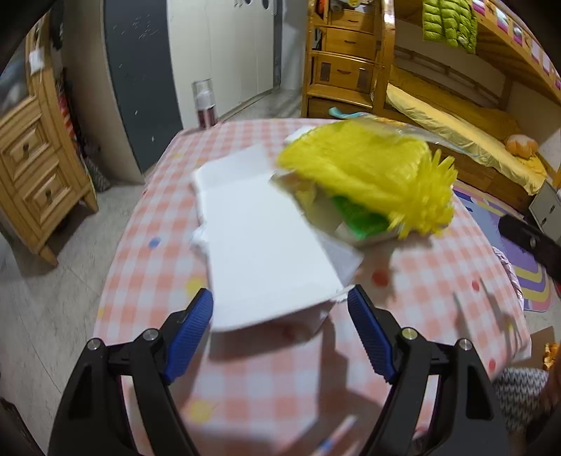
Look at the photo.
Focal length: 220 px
Pick the farther one: pixel (205, 67) or pixel (124, 341).

Pixel (205, 67)

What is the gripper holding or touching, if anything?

It seems to be gripping the white sheet-like item.

Tell me how far into the scene the spot located at (259, 253) sits, measured from the camera. A rough figure will do. Write numbers in words.

Fifteen centimetres

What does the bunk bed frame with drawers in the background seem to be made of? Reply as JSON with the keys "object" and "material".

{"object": "bunk bed frame", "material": "wood"}

From this vantage point, how far off is pixel (228, 122)? A rough figure will do. Write numbers in words.

Thirty-six centimetres

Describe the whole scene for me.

A table with a pale pink, patterned cover stands in a room, with a white cloth-like or sheet-like item, a crumpled yellow item and a few other things heaped on it. Behind it are a wooden bunk bed with a yellow mattress cover, a wooden unit with drawers on the left, and white and dark grey panels. Black gripper parts reach in from the bottom of the view.

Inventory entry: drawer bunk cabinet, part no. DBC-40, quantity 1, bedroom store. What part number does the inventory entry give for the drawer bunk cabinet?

DBC-40

